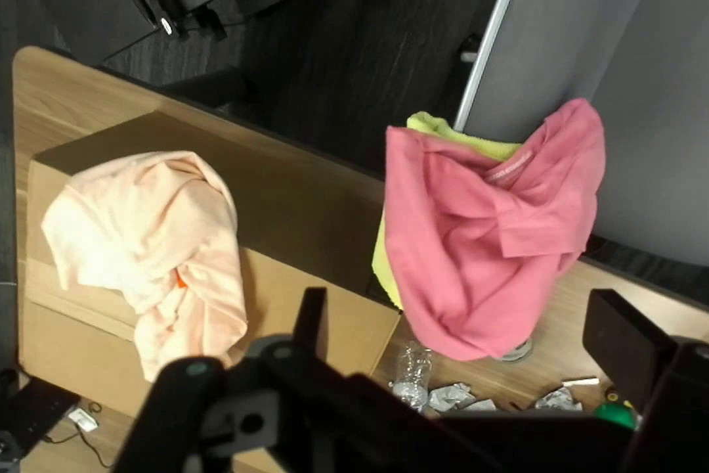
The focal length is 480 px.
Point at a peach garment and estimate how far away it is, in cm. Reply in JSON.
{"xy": [150, 256], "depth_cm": 52.3}
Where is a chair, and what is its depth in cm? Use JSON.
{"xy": [681, 171], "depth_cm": 82.1}
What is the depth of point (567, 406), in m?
0.88
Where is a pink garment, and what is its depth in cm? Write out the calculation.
Location: (490, 244)
Endpoints: (386, 250), (594, 219)
Apparent size = sqrt((594 - 386)^2 + (250 - 219)^2) = 210 px
Physical size: about 14.9 cm
Depth = focal length * physical size / apparent size = 480 * 14.9 / 210 = 34.1 cm
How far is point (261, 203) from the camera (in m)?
0.64
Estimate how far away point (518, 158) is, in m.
0.33
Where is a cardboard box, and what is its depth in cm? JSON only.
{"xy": [277, 279], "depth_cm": 55.4}
